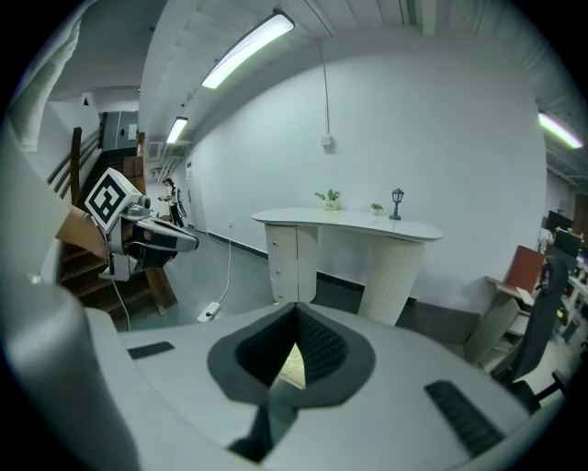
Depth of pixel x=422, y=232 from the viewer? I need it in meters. About 0.558 meters from the camera.
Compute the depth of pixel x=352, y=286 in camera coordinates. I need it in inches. It's roughly 52.0 inches from the lens.
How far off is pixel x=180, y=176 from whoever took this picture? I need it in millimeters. Depth: 3727 millimeters.
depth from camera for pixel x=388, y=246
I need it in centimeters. Somewhere near 64.1 centimeters.
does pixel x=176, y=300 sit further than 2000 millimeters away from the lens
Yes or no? no
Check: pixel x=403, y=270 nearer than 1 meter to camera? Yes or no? yes
